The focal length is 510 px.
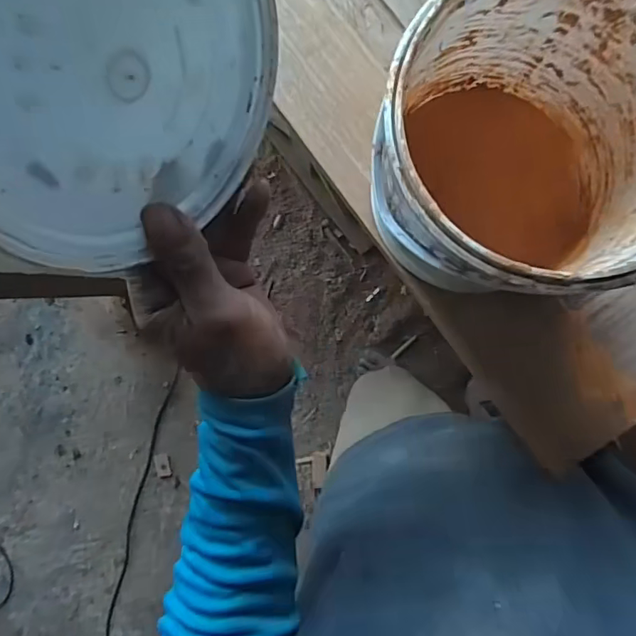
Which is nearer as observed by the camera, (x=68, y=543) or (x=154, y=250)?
(x=154, y=250)

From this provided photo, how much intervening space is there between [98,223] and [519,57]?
32.4 centimetres

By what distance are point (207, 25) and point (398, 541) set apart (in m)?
0.358

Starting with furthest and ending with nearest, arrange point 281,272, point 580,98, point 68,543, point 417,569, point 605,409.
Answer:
point 68,543 → point 281,272 → point 605,409 → point 580,98 → point 417,569

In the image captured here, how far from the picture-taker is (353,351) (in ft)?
4.376

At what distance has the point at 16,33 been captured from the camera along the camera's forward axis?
16.8 centimetres

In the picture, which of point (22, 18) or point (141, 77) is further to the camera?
point (141, 77)

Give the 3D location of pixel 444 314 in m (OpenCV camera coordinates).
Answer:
(0.111, -0.005, 0.460)

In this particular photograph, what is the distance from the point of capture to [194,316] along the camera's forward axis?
0.861ft

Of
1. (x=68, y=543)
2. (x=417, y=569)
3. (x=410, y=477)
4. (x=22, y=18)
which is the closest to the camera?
(x=22, y=18)

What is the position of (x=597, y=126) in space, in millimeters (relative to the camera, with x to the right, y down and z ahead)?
(212, -148, 383)

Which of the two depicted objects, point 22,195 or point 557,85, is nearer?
point 22,195

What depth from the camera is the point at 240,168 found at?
11.19 inches

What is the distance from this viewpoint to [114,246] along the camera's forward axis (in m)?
0.240

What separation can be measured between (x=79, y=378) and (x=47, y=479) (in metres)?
0.312

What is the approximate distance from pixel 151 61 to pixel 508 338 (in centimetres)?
36.2

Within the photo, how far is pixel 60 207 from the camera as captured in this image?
21.4cm

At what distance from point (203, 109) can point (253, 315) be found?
0.111m

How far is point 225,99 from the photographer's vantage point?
262 millimetres

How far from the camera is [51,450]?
1.496 meters

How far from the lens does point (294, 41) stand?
45.1cm

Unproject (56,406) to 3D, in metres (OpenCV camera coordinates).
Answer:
(-0.761, 0.249, 1.476)

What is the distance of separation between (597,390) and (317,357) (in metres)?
0.942
